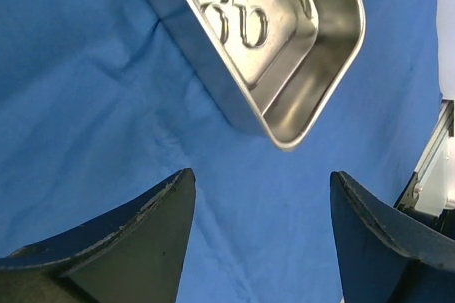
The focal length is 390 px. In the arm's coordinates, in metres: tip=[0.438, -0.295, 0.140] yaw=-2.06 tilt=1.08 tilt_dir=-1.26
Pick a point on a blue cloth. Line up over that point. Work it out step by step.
Blue cloth: pixel (84, 107)
Where the gripper would land: (106, 137)
Gap right in the picture ≈ -0.011 m
Gap up in the picture ≈ 0.018 m
Picture right, in the arm's axes = (cos(yaw), sin(yaw)) = (cos(-2.06), sin(-2.06)) = (-0.470, -0.883)
Picture up, in the arm's axes = (-sin(yaw), cos(yaw)) = (0.883, -0.470)
Move = gap right · picture right + gap up · picture up = -0.011 · (-0.470, -0.883) + 0.018 · (0.883, -0.470) = (0.021, 0.001) m
Target = tip + move = (0.438, -0.295) + (0.021, 0.001) = (0.459, -0.294) m
Length of the move = √(0.021² + 0.001²) = 0.021 m
Lined up to begin with (within 0.02 m)? 0.021 ≥ 0.02, so no
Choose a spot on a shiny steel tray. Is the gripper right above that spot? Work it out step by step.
Shiny steel tray: pixel (275, 85)
Where the gripper would land: (106, 137)
Gap right in the picture ≈ 0.152 m
Gap up in the picture ≈ 0.019 m
Picture right, in the arm's axes = (cos(yaw), sin(yaw)) = (cos(-2.06), sin(-2.06)) = (-0.470, -0.883)
Picture up, in the arm's axes = (-sin(yaw), cos(yaw)) = (0.883, -0.470)
Move = gap right · picture right + gap up · picture up = 0.152 · (-0.470, -0.883) + 0.019 · (0.883, -0.470) = (-0.055, -0.143) m
Target = tip + move = (0.438, -0.295) + (-0.055, -0.143) = (0.383, -0.438) m
Length of the move = √((-0.055)² + (-0.143)²) = 0.153 m
Lined up (within 0.02 m)? 0.153 ≥ 0.02, so no
